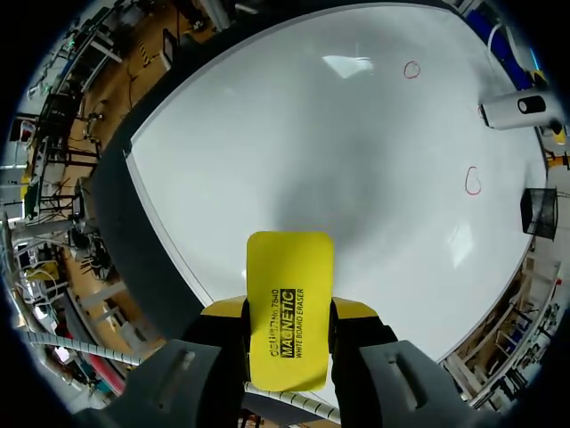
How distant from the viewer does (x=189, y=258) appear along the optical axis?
0.188 metres

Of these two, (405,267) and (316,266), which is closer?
(316,266)

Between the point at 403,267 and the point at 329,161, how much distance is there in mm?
133

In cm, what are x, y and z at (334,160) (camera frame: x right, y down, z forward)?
(4.2, -5.4, 16.5)

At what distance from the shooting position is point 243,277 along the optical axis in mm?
183

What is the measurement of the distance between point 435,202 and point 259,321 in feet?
0.663

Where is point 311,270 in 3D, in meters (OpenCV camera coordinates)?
(0.011, 0.027, 0.093)

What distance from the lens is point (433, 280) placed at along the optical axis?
0.543ft

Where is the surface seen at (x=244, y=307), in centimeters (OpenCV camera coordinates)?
(-2.3, 4.5, 8.6)

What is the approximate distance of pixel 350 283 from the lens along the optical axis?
174mm

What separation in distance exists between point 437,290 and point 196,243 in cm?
29.2

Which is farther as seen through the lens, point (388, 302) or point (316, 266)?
point (388, 302)

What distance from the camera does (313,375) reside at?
0.079m

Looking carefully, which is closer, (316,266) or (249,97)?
(316,266)

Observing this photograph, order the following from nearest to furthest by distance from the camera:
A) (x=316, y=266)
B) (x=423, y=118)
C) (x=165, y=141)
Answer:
1. (x=316, y=266)
2. (x=423, y=118)
3. (x=165, y=141)

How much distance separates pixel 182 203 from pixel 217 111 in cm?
10.8

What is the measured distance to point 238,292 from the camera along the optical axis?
18.5 cm

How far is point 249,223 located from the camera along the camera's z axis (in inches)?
6.98

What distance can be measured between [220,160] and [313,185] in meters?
0.097

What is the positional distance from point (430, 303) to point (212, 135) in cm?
32.4

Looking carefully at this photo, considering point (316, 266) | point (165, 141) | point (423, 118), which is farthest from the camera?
point (165, 141)

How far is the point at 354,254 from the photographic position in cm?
17.1

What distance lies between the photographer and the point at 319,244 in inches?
3.76
